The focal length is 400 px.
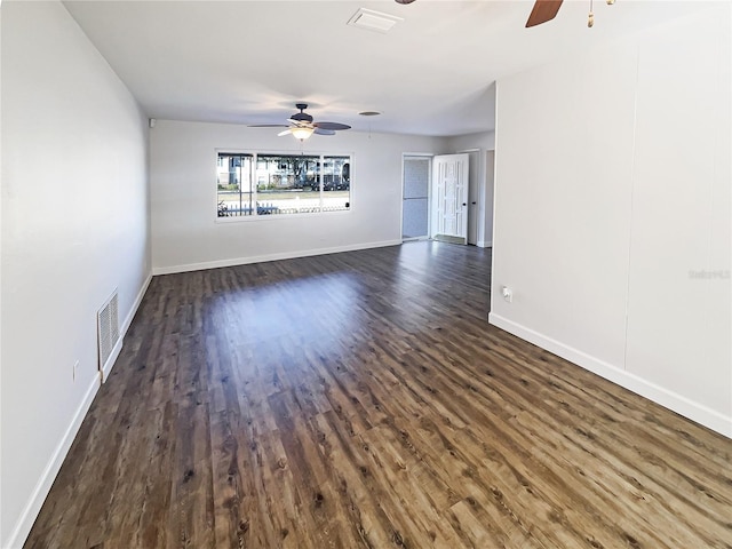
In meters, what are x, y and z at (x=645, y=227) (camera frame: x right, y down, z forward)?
(1.90, -0.32, 2.68)

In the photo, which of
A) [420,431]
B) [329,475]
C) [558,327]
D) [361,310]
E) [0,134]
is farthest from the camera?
[361,310]

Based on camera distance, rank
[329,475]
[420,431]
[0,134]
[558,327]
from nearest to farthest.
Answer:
[0,134], [329,475], [420,431], [558,327]

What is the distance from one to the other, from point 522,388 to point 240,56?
337cm

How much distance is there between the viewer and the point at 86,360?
2.64 metres

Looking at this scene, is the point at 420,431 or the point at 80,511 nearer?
the point at 80,511

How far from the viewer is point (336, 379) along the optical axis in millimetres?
3061

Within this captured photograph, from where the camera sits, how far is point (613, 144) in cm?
282

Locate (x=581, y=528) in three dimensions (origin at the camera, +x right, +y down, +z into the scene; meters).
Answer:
(0.92, 1.09, 1.70)

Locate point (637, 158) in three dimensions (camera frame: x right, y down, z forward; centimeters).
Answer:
(184, -79, 268)

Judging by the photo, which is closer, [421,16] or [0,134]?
[0,134]

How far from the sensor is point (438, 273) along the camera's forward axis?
651cm

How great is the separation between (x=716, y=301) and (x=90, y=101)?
4342 mm

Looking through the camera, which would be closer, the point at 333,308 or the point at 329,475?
the point at 329,475

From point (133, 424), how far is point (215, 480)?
85cm

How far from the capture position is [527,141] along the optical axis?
3.50 m

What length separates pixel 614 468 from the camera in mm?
2064

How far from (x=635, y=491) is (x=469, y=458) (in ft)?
2.55

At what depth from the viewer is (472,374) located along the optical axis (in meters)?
3.11

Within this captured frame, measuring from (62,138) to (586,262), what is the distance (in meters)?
3.62

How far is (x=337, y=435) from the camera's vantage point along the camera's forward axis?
237 cm

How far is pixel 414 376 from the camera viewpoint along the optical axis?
309 centimetres

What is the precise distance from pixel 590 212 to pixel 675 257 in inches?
26.3
